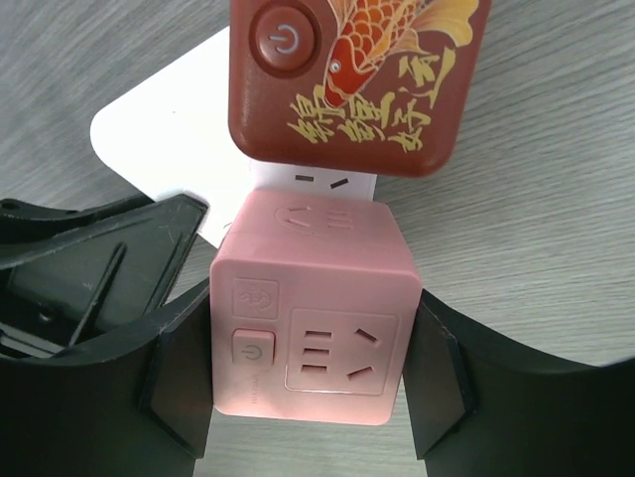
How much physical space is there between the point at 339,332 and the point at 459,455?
0.04m

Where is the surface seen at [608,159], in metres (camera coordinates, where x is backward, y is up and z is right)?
(-0.147, 0.030, 0.111)

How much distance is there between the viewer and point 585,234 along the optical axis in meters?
0.16

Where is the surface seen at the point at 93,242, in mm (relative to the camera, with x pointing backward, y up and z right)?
(-159, -2, -93)

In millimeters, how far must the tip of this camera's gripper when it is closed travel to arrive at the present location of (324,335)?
39

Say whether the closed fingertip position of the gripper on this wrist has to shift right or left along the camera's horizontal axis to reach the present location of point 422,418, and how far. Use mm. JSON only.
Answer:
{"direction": "right", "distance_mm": 31}

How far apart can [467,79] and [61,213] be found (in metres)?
0.20

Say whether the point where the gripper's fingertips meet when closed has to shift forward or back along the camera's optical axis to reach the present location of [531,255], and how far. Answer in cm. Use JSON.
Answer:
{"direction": "forward", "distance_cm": 2.3}

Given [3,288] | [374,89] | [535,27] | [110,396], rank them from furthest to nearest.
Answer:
[3,288] → [535,27] → [374,89] → [110,396]

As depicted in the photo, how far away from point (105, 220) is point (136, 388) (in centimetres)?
10.8

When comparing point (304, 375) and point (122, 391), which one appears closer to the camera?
point (122, 391)

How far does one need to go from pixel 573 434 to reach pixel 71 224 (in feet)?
0.71

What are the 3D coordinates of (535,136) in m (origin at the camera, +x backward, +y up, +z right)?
(-0.154, 0.041, 0.087)

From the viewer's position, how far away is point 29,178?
0.30 m

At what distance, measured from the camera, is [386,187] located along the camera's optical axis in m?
0.19

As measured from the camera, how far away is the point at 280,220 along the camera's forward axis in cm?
12.8

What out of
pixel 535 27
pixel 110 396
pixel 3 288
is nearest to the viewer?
pixel 110 396

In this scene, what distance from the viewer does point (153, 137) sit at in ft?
0.49

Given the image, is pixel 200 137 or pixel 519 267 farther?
pixel 519 267

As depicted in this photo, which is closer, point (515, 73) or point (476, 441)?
point (476, 441)

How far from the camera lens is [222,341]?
0.11 meters

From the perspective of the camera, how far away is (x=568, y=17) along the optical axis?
5.35 inches

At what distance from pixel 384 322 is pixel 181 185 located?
0.334 ft

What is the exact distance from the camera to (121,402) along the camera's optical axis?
0.222 ft

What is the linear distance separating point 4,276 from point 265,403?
4.95 inches

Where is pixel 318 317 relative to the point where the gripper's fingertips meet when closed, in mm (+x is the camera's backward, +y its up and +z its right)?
(40, -4, 3)

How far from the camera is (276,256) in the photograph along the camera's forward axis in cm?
10.6
